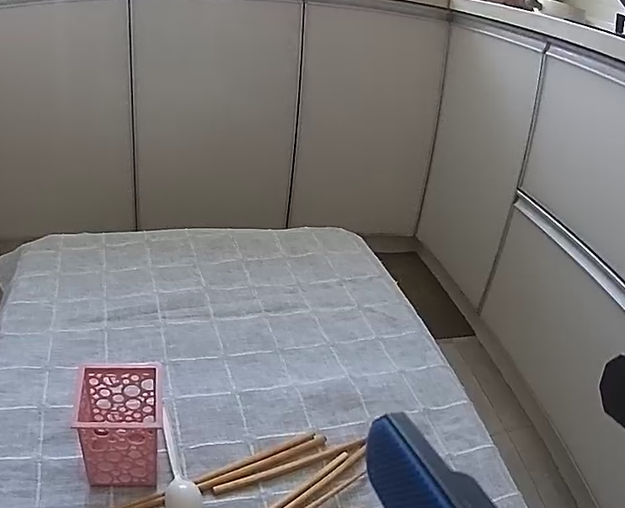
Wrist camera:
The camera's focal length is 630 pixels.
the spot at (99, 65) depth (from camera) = 103.1 cm
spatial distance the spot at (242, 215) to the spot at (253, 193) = 6.5 cm
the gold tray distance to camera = gold tray not visible
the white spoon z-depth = 42.9 cm
